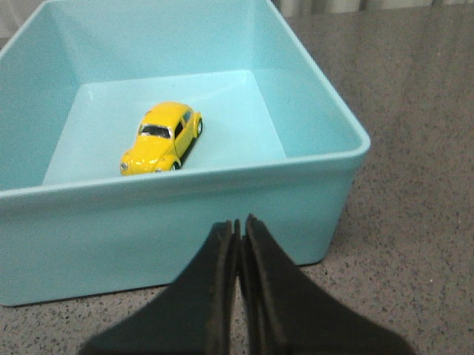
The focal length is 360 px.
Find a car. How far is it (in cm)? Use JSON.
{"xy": [168, 129], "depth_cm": 31.7}
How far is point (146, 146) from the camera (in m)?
0.312
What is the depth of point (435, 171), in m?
0.322
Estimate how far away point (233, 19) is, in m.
0.436
